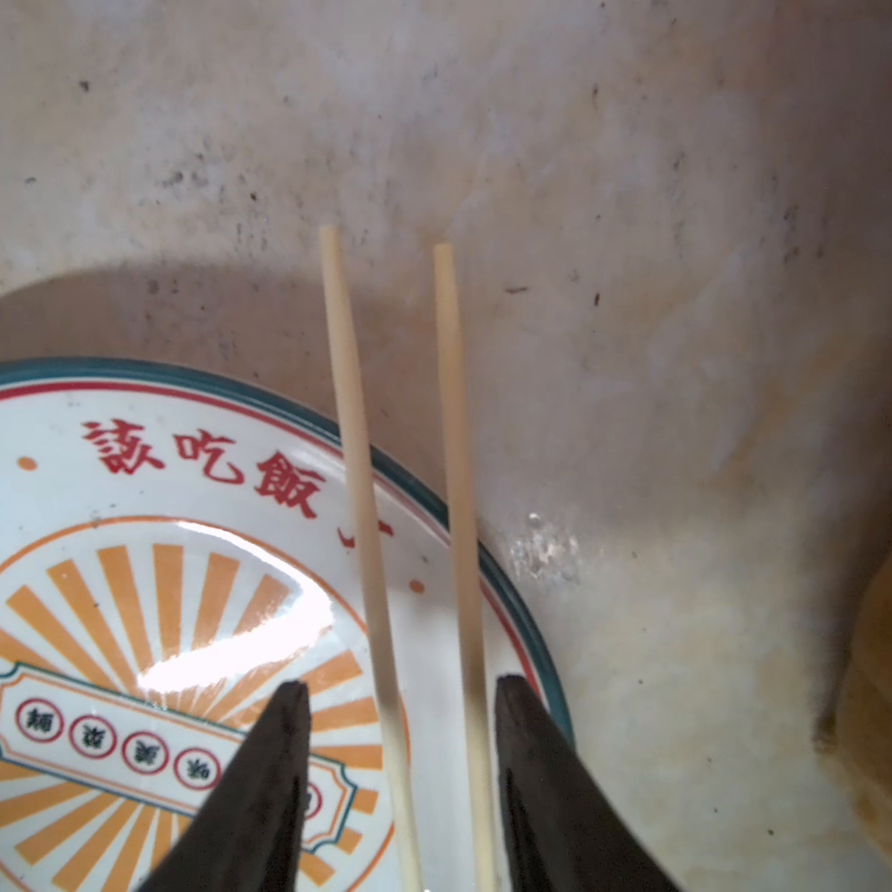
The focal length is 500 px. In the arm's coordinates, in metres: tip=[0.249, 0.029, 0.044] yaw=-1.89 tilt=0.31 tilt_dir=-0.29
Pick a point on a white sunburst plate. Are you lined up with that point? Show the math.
White sunburst plate: at (27, 592)
Spot straight below the gripper: (400, 641)
Offset right in the image ≈ -0.095 m
Offset up in the image ≈ 0.009 m
Image right, in the arm's axes = (cos(yaw), sin(yaw)) = (cos(-1.89), sin(-1.89)) = (-0.314, -0.949)
Image up, in the arm's axes = (-sin(yaw), cos(yaw)) = (0.949, -0.314)
Move = offset right · image right + offset up · image up = -0.095 · (-0.314, -0.949) + 0.009 · (0.949, -0.314) = (0.038, 0.087) m
Target = tip + move = (0.249, 0.029) + (0.038, 0.087) = (0.287, 0.116) m
Distance to move = √(0.038² + 0.087²) = 0.095 m
Lined up (within 0.02 m)? 0.095 ≥ 0.02, so no
